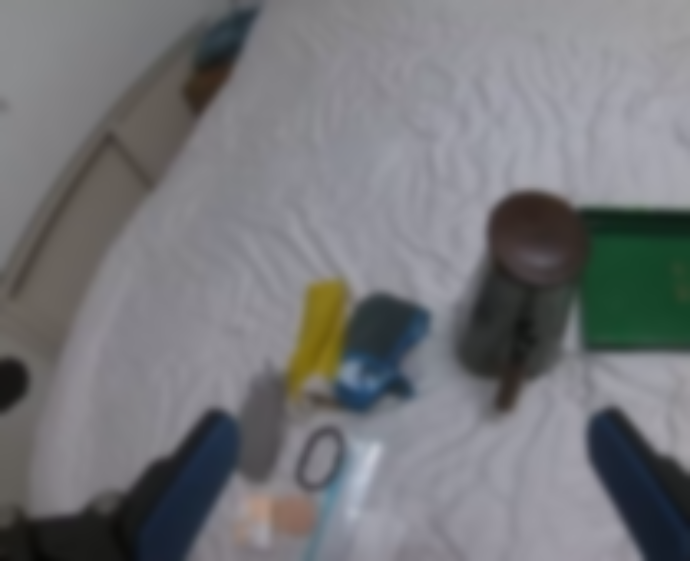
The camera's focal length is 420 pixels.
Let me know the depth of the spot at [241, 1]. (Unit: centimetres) ~154.7 cm
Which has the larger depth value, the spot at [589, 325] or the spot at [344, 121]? The spot at [344, 121]
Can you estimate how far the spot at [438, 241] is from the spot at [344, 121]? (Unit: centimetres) ~34.9 cm
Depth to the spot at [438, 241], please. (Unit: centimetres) ~51.7 cm
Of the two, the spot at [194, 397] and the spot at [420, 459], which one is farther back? The spot at [194, 397]
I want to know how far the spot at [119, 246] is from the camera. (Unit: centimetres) ~75.8 cm
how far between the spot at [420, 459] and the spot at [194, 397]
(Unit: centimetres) ~28.9 cm
